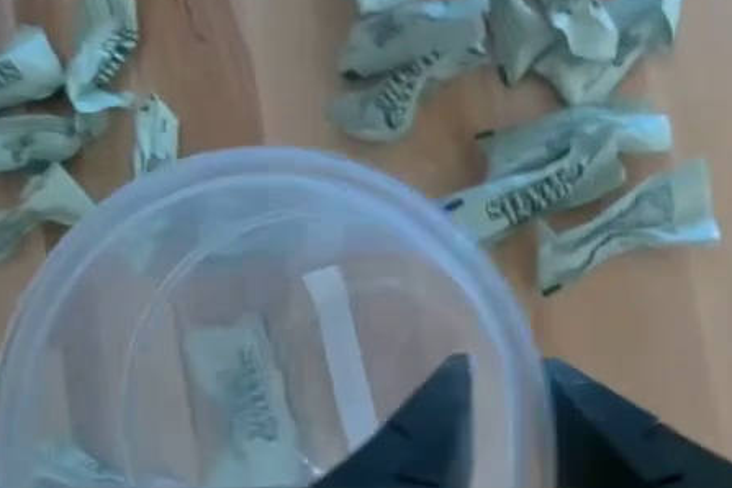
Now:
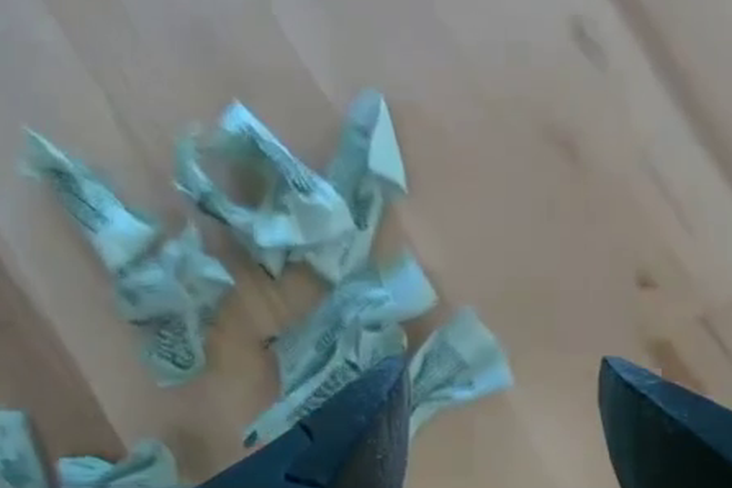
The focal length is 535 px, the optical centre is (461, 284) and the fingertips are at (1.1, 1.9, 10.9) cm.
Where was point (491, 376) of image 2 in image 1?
[697, 229]
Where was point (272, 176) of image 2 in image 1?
out of view
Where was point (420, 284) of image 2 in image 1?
[661, 125]
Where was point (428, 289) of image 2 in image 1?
[667, 131]
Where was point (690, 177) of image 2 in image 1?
out of view
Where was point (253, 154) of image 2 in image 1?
out of view
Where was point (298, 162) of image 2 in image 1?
out of view
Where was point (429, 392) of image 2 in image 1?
[635, 227]
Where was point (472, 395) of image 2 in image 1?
[677, 239]
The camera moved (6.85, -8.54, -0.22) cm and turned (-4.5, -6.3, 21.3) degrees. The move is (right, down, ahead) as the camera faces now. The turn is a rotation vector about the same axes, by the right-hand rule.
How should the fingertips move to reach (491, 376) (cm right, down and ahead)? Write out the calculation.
Same point in image 1: (697, 229)
Lens distortion: small
Without the rotation = (697, 229) rotated by (4.5, 6.3, -21.3) degrees = (727, 83)
Disparity in y = 83 - 376 = -293 px
Pixels from centre = 83 - 284 = -201 px
Depth = (focal length * move down - pixels from centre * move ahead) / disparity = (535 * (-8.54) - (-201) * (-0.22)) / (-293) = (-4568.9 - 44.22) / (-293) = -4613.12 / (-293) = 15.7 cm
Right of the camera = (x - centre x) * depth / focal length = (491 - 461) * 15.7 / 535 = 0.9 cm
Down from the camera = (y - centre y) * depth / focal length = (376 - 284) * 15.7 / 535 = 2.7 cm
From the fingertips = (right, down, depth) - fingertips = (0.9, 2.7, 15.7) - (1.1, 1.9, 10.9) = (-0.2, 0.8, 4.8) cm
Between the fingers? no
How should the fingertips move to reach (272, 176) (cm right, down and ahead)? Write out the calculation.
Same point in image 1: out of view, so can't triangulate
Depth by eye: about 16.5 cm
Right of the camera = (x - centre x) * depth / focal length = (272 - 461) * 16.5 / 535 = -5.8 cm
Down from the camera = (y - centre y) * depth / focal length = (176 - 284) * 16.5 / 535 = -3.3 cm
From the fingertips = (right, down, depth) - fingertips = (-5.8, -3.3, 16.5) - (1.1, 1.9, 10.9) = (-6.9, -5.2, 5.6) cm
Between the fingers? no
